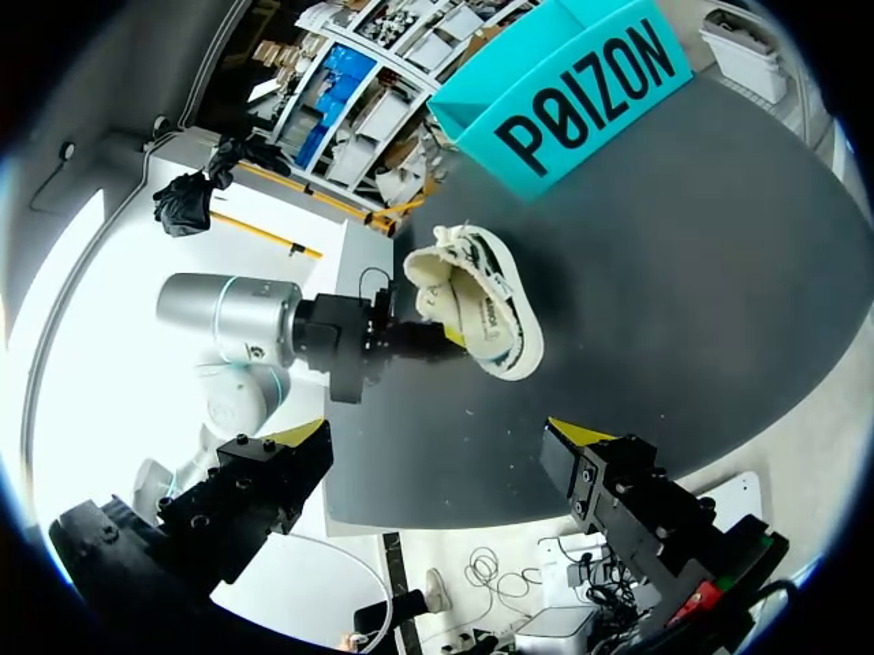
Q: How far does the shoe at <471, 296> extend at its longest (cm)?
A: 17.8cm
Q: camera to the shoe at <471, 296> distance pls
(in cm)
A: 35.2cm
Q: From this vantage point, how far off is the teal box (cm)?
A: 26.1cm
